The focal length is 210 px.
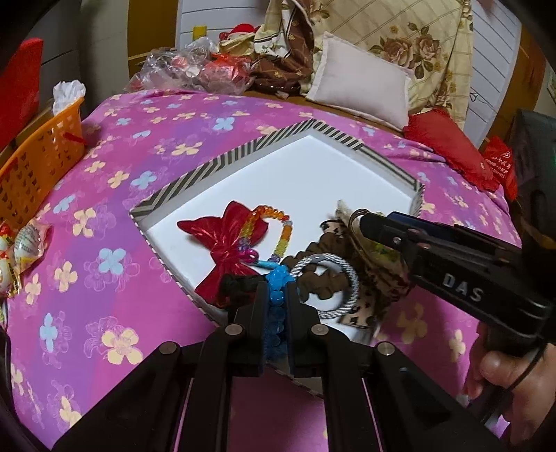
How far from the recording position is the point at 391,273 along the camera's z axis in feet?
0.480

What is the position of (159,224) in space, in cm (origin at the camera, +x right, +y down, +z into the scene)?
(-12.5, -0.9, 20.0)

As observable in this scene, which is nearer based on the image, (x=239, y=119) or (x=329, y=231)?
(x=329, y=231)

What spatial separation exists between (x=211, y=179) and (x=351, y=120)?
406 mm

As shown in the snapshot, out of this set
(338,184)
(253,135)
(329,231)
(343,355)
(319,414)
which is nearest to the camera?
(343,355)

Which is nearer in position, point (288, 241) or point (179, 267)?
point (179, 267)

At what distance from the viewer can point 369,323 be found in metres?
0.143

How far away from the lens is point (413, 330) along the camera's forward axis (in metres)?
0.171

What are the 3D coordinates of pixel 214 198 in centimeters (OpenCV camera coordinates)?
(-7.2, -4.0, 23.4)

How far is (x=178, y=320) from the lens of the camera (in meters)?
0.153

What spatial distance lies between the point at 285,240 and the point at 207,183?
0.114 metres

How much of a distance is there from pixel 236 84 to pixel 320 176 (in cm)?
53.4

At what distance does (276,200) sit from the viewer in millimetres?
247

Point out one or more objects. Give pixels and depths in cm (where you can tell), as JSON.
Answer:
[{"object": "orange bead bracelet", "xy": [286, 230]}, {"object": "blue bead bracelet", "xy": [277, 278]}, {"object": "striped-rim white tray", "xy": [222, 161], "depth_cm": 23.5}, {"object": "red bow", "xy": [229, 240], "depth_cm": 18.0}, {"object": "orange basket", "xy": [38, 163]}, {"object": "white pillow", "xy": [361, 87], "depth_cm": 59.4}]

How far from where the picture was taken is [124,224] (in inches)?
7.72

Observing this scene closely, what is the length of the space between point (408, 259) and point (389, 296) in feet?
0.203

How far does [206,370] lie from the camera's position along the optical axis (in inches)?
2.17

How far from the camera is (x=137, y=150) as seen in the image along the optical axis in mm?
286
